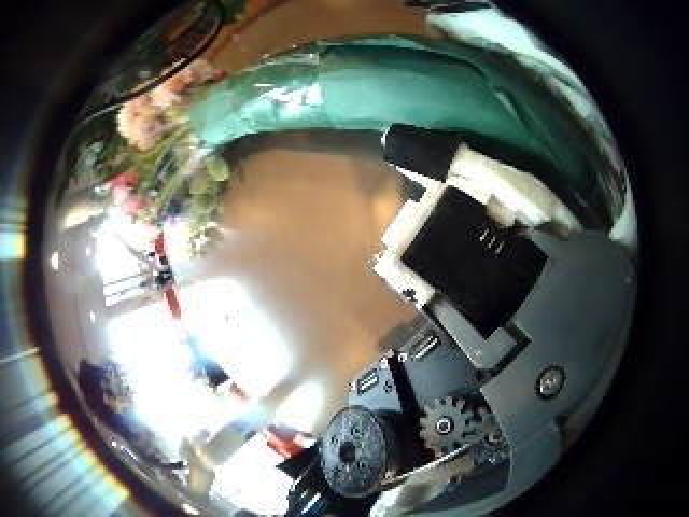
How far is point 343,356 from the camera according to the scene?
4.42 inches

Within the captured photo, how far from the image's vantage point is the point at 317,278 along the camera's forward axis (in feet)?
0.356

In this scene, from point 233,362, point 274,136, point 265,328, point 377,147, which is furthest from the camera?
point 233,362

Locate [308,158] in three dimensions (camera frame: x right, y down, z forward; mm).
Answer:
(-19, -61, 93)

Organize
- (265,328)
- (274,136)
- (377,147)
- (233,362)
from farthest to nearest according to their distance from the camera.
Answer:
(233,362) > (265,328) > (274,136) > (377,147)

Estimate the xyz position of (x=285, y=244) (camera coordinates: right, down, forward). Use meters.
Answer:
(-0.039, -0.007, 0.116)

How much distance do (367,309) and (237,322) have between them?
0.183 m

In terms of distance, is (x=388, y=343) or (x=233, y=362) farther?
(x=233, y=362)

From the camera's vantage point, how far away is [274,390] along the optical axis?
0.191 metres

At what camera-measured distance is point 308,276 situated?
11.2 centimetres

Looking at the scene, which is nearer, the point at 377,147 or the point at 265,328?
the point at 377,147

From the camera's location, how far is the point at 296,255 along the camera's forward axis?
4.45 inches

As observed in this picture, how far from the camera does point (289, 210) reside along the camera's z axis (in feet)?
0.352

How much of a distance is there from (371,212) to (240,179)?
0.126m

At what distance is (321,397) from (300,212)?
0.186 metres

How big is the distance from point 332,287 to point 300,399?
0.182 meters

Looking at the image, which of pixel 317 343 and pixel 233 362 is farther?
pixel 233 362

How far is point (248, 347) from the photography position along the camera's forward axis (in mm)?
189

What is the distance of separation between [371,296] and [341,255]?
3.0 centimetres

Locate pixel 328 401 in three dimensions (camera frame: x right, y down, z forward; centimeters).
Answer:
(-1.1, 15.8, 13.6)

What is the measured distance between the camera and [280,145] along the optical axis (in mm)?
101

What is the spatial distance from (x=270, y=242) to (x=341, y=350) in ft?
0.327

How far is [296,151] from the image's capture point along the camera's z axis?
0.316ft
